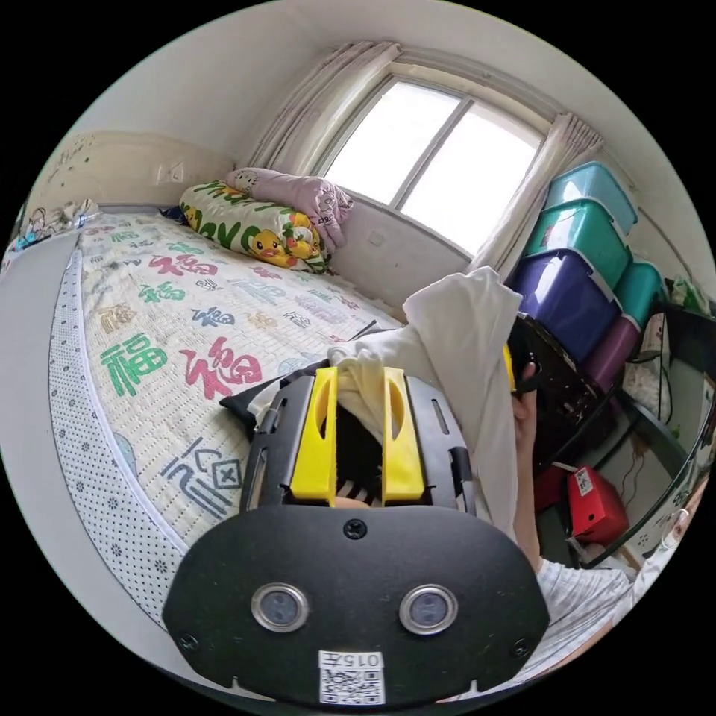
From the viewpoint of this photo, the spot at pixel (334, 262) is 161 centimeters away.
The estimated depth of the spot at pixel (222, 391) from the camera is 28 centimeters.
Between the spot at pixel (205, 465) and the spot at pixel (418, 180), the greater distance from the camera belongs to the spot at pixel (418, 180).
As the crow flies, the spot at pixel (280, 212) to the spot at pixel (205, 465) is 121 centimeters.
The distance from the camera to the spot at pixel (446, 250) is 137 centimeters.
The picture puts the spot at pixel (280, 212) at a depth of 90 centimeters.
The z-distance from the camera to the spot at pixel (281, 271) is 101 centimeters.
